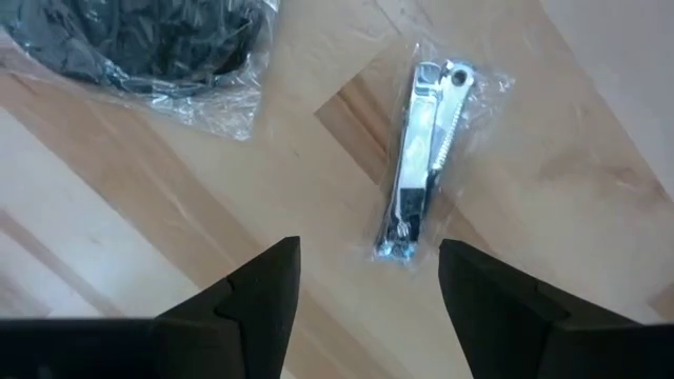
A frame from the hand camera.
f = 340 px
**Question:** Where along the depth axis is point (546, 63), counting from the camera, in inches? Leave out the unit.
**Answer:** 5

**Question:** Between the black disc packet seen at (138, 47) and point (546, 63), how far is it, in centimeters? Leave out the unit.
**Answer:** 15

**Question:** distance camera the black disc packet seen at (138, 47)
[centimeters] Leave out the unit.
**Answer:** 12

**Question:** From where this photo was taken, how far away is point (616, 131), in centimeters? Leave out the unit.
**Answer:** 13

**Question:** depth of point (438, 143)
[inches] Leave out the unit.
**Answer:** 5

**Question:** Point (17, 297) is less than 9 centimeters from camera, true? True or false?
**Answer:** False.

